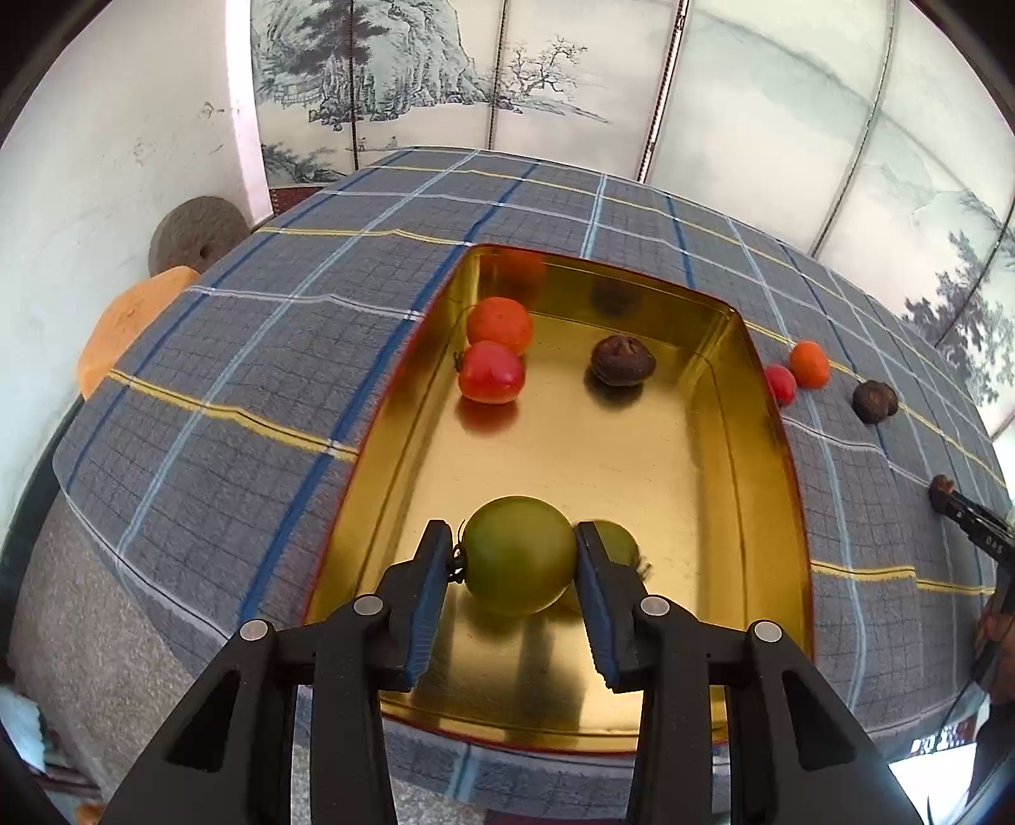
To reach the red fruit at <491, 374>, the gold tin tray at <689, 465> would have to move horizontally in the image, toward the left.
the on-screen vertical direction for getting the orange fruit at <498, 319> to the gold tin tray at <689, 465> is down
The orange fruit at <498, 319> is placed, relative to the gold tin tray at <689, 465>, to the left in this shot.
